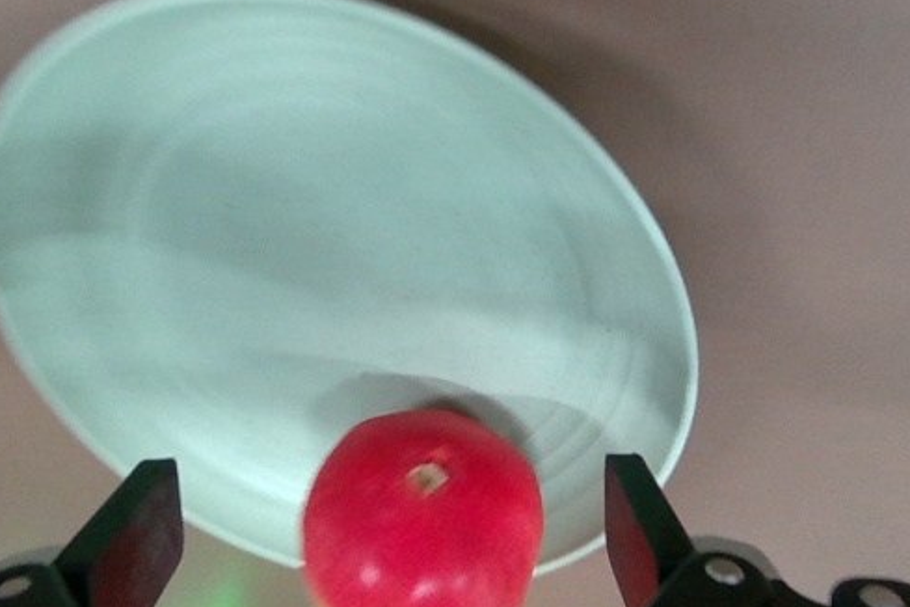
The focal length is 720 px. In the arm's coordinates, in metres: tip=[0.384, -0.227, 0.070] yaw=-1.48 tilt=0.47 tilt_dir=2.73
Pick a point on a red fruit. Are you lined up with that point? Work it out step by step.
Red fruit: at (421, 529)
Spot straight below the gripper: (460, 287)
Error right in the image ≈ 0.003 m
Error up in the image ≈ -0.033 m
Image right, in the arm's axes = (cos(yaw), sin(yaw)) = (cos(-1.48), sin(-1.48)) = (0.091, -0.996)
Image up, in the arm's axes = (-sin(yaw), cos(yaw)) = (0.996, 0.091)
Move = error right × image right + error up × image up = 0.003 × (0.091, -0.996) + (-0.033) × (0.996, 0.091) = (-0.033, -0.006) m
Target = tip + move = (0.384, -0.227) + (-0.033, -0.006) = (0.351, -0.233) m
Distance to move = √((-0.033)² + (-0.006)²) = 0.034 m
Lined up (within 0.02 m)? 0.034 ≥ 0.02, so no
